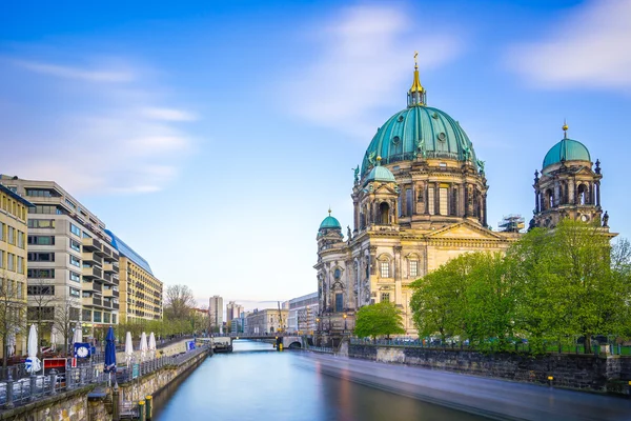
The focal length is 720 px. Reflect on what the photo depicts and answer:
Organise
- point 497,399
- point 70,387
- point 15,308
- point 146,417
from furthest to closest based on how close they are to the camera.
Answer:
point 15,308, point 497,399, point 146,417, point 70,387

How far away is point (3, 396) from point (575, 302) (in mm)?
49671

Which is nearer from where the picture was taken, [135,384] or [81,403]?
[81,403]

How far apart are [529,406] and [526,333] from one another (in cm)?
1699

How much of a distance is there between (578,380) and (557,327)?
189 inches

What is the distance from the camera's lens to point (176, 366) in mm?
79125

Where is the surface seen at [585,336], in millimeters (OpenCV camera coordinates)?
(23387, 10895, 62156)

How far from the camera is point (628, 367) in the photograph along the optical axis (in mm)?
55344

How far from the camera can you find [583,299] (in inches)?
2474

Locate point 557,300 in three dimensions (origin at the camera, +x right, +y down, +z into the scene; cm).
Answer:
(2133, 791, 6309)

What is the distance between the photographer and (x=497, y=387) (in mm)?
63938

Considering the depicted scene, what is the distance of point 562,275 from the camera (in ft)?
218

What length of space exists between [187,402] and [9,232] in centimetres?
2893

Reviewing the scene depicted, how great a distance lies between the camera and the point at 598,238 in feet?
232

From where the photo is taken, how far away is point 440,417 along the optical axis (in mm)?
48500

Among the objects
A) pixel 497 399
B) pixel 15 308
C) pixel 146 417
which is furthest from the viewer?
pixel 15 308

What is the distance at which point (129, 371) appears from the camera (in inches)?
1929

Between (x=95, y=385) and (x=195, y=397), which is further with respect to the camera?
(x=195, y=397)

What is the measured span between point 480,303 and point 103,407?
4575 cm

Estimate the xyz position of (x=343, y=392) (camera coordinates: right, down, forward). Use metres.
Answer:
(2.62, 17.06, 67.44)

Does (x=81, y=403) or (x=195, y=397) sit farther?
(x=195, y=397)

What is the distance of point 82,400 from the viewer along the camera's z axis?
35.7 meters

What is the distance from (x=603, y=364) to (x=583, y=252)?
1184cm
